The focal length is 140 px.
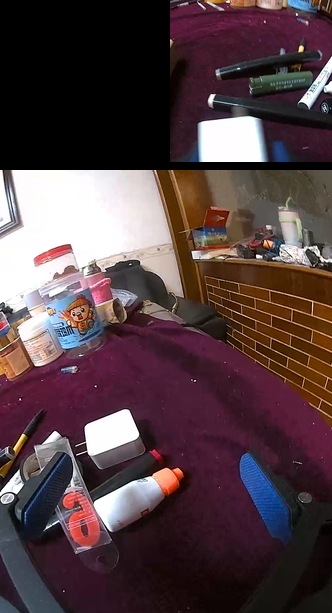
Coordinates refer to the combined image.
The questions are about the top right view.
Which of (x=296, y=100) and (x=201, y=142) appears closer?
(x=201, y=142)

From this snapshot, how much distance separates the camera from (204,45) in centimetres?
22.6

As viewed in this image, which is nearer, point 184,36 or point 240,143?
point 240,143

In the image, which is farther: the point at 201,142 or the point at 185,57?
the point at 185,57

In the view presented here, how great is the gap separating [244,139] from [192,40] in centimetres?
21.2

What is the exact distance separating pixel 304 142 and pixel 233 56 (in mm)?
149

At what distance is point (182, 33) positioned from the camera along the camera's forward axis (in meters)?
0.266

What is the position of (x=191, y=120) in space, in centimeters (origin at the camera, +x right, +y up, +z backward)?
(-5.8, -3.7, -12.9)

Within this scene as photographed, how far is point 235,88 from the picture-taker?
0.163 metres

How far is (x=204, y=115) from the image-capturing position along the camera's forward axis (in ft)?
0.440

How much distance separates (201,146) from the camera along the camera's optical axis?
0.090 meters

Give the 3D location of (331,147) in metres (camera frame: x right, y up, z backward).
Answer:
(0.084, -0.063, -0.118)

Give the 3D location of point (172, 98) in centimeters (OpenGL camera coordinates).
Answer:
(-8.9, -1.7, -14.6)

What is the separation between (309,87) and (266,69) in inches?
2.25

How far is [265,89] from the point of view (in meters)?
0.152

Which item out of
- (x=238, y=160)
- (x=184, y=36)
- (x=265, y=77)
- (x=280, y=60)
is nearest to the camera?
(x=238, y=160)

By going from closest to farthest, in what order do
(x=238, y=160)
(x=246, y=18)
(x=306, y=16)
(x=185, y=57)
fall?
(x=238, y=160), (x=185, y=57), (x=246, y=18), (x=306, y=16)

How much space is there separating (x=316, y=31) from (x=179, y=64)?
0.311 metres

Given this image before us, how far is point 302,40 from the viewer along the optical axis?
252 mm

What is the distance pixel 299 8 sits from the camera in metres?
0.364

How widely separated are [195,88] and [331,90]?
0.551 ft

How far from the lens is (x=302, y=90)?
169 mm

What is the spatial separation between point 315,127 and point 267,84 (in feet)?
0.226
